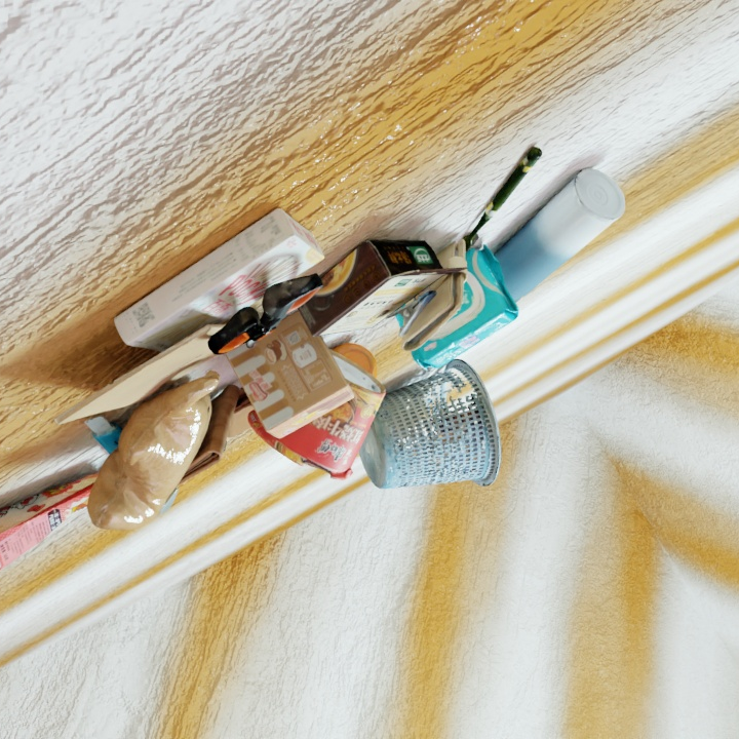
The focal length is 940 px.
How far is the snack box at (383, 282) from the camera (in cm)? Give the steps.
Endpoints: (307, 324), (430, 245)
Physical size ≈ 14.1 cm
Size in pixels = √((430 − 307)² + (324 − 245)²) = 146 px
Distance from the camera = focal length × physical size / size in pixels = 940 × 14.1 / 146 = 90.8 cm
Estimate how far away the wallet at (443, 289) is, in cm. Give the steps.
Endpoints: (463, 238), (409, 351)
Physical size ≈ 12.8 cm
Size in pixels = √((463 − 409)² + (351 − 238)²) = 125 px
Distance from the camera = focal length × physical size / size in pixels = 940 × 12.8 / 125 = 96.3 cm
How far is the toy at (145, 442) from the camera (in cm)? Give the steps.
Endpoints: (205, 375), (120, 530)
Physical size ≈ 18.1 cm
Size in pixels = √((205 − 120)² + (530 − 375)²) = 177 px
Distance from the camera = focal length × physical size / size in pixels = 940 × 18.1 / 177 = 96.1 cm
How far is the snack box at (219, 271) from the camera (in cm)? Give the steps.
Endpoints: (133, 347), (308, 230)
Physical size ≈ 16.5 cm
Size in pixels = √((308 − 133)² + (347 − 230)²) = 211 px
Distance from the camera = focal length × physical size / size in pixels = 940 × 16.5 / 211 = 73.5 cm
